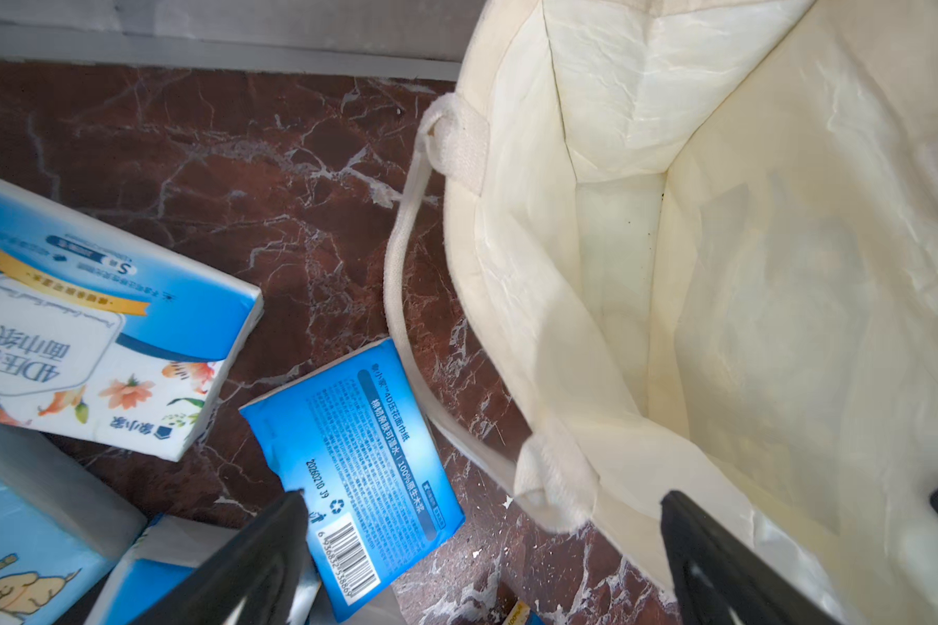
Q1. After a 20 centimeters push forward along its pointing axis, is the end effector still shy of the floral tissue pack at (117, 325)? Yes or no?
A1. no

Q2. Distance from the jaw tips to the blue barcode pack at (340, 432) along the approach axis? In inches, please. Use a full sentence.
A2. Moving straight along its axis, the tool tip reaches the level of the blue barcode pack at (340, 432) after 3.7 inches.

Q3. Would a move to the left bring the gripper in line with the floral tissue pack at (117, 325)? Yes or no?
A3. yes

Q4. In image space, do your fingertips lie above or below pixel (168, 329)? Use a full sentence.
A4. In the photo, the fingertips are below pixel (168, 329).

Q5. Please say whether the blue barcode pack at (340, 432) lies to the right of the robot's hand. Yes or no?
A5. no

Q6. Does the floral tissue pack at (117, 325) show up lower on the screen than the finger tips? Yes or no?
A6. No.

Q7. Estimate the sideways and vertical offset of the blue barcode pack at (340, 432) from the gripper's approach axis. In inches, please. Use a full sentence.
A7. To center the blue barcode pack at (340, 432) on the tool axis, the gripper moves 3.4 inches to the left and 2.6 inches down.

